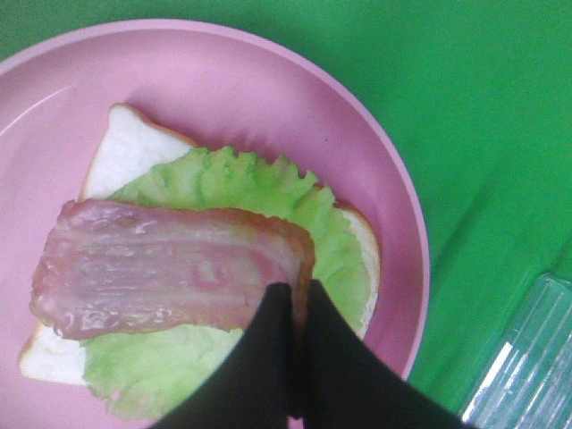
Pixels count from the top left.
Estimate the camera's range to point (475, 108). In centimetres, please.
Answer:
22.7 cm
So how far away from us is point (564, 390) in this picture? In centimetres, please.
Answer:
27.2 cm
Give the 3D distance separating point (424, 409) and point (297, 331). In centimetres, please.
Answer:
4.5 cm
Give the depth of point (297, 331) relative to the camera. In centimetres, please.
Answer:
10.6 cm
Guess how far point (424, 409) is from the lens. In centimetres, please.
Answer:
6.4 cm
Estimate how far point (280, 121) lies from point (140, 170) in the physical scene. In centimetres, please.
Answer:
6.1 cm
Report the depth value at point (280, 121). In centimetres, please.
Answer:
18.9 cm
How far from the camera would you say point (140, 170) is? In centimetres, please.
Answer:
16.4 cm
